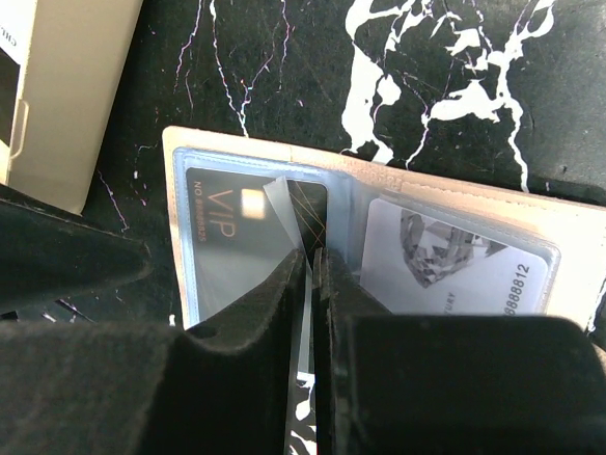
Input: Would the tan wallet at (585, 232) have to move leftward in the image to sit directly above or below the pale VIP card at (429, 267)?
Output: Yes.
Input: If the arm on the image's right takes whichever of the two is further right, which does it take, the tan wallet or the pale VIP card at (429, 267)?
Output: The tan wallet.
